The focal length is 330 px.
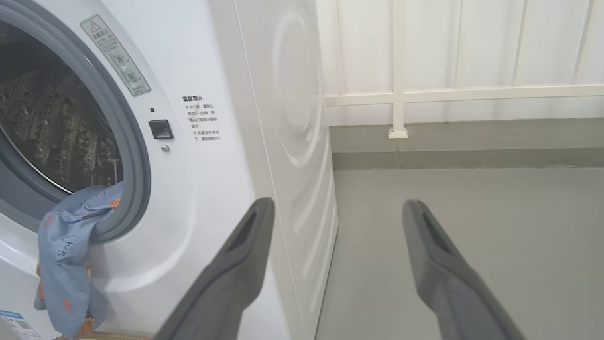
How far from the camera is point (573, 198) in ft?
2.806

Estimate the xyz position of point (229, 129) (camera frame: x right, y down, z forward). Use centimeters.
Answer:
(-7.1, -4.0, 32.6)

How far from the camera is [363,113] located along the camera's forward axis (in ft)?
4.284

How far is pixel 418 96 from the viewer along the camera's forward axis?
1153mm

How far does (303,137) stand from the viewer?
0.550 metres

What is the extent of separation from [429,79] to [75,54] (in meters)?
1.099

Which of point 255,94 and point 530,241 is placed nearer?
point 255,94

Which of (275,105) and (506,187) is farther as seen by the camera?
(506,187)

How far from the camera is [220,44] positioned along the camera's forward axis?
0.966 feet

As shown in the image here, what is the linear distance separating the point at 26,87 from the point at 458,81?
3.865ft

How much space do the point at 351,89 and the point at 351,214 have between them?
52.0 centimetres

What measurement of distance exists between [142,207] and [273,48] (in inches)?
10.29

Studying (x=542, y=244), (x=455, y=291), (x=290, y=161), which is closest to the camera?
(x=455, y=291)

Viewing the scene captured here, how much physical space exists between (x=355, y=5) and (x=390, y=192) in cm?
63.8

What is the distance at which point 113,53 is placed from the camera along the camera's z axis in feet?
1.108

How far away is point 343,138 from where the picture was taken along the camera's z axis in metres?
1.302

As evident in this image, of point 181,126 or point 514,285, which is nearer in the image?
point 181,126

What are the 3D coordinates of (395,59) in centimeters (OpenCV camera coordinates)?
(31.8, -38.0, 110.7)

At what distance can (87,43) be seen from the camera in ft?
1.113

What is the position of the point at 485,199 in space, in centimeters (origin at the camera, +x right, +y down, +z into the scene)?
(54.2, 8.6, 92.3)

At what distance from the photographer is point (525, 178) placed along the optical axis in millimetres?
977

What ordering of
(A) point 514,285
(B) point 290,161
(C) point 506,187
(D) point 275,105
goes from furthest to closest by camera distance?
1. (C) point 506,187
2. (A) point 514,285
3. (B) point 290,161
4. (D) point 275,105

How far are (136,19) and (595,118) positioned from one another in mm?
1499
